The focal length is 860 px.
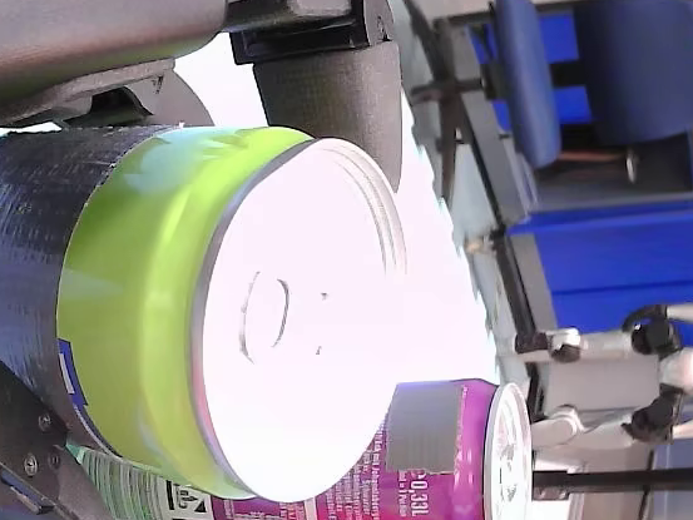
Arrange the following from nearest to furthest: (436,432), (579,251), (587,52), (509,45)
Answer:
(436,432) < (509,45) < (587,52) < (579,251)

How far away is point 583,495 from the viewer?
9.537ft

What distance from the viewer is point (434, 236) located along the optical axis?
66.6 centimetres

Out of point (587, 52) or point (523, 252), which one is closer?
point (587, 52)

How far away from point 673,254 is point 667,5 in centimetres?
118.0

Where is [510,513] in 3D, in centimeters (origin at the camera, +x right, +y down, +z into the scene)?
(4.5, 6.8, 21.6)

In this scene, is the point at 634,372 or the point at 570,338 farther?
the point at 634,372

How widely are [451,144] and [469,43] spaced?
0.307 meters

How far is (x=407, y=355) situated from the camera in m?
0.594

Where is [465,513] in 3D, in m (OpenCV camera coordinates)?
(0.029, 0.061, 0.196)

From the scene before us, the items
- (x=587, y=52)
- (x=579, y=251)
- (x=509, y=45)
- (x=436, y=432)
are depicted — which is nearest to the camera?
(x=436, y=432)

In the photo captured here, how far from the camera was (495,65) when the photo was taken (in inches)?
77.31

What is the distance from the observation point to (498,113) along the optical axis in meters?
2.586

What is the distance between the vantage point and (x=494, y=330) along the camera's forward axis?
282.7 cm

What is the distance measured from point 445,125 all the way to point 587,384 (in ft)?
4.829

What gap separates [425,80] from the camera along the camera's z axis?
2.299 meters

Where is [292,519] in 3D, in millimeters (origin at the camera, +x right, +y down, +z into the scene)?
(-14, 68, 213)

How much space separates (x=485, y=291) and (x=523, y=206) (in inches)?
13.76

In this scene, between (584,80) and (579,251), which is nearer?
(584,80)

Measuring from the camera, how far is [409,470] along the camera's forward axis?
0.658 feet

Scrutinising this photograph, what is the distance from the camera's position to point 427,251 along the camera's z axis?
0.650 metres

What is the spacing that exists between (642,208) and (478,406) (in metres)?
2.734

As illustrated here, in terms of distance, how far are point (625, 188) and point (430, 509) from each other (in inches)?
112.04
